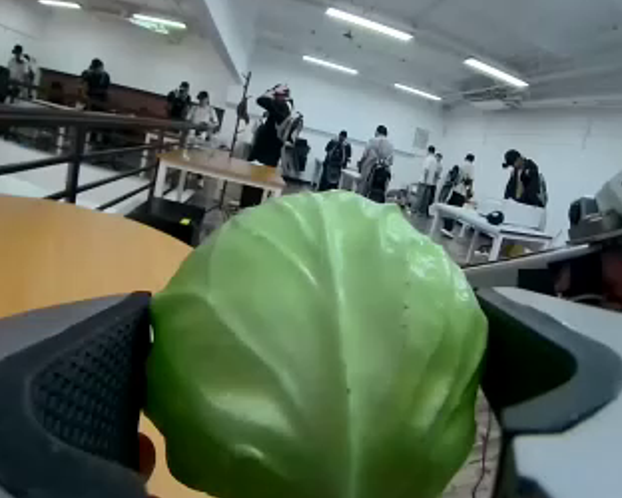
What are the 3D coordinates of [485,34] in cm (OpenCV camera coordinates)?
(287.3, -322.3, 351.9)

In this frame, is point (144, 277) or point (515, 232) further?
point (515, 232)

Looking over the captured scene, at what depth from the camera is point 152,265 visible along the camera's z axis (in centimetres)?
68.6

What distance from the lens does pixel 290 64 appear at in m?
5.590

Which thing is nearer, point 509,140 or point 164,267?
point 164,267

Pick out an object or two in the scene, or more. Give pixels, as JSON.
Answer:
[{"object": "cabbage", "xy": [315, 337]}]

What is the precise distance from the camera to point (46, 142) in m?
3.420

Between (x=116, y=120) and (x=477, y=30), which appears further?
(x=477, y=30)

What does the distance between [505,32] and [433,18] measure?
1180 mm

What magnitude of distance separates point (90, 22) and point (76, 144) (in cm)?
670.3

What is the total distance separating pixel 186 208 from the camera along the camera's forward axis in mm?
1930

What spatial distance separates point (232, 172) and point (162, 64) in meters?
5.195

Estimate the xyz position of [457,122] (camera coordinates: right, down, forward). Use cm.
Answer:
(360.5, -288.1, 635.0)

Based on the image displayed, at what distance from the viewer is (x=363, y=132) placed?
6.319 metres

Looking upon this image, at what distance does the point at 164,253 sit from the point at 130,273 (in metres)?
0.135

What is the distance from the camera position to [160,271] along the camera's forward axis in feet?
2.215

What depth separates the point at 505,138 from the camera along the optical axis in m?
5.323

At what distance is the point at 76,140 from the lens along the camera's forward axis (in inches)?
46.68
